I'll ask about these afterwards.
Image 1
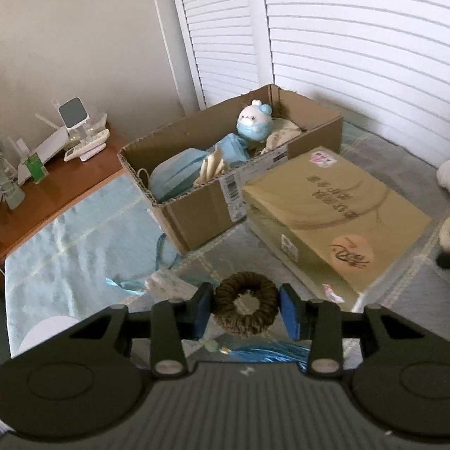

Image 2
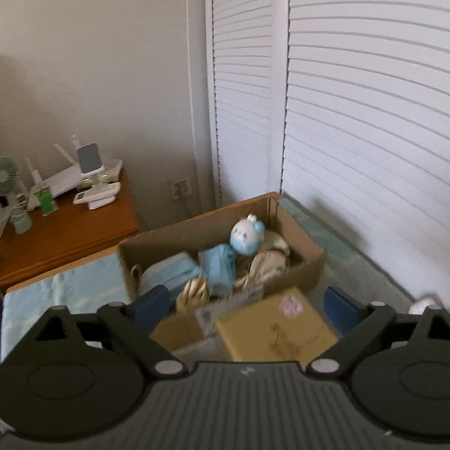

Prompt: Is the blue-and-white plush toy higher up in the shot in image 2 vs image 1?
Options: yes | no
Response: no

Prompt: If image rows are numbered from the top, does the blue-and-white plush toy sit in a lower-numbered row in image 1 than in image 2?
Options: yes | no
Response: yes

